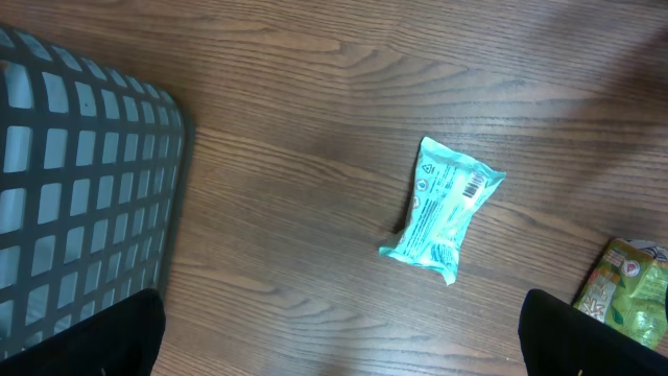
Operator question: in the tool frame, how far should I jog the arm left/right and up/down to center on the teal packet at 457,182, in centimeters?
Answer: You'd move 11.8 centimeters to the right and 6.5 centimeters down.
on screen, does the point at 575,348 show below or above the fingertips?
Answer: The point at 575,348 appears below the fingertips in the image.
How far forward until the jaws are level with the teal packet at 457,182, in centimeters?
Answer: 22.6 centimeters.
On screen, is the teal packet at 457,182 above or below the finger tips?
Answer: The teal packet at 457,182 appears above the finger tips in the image.
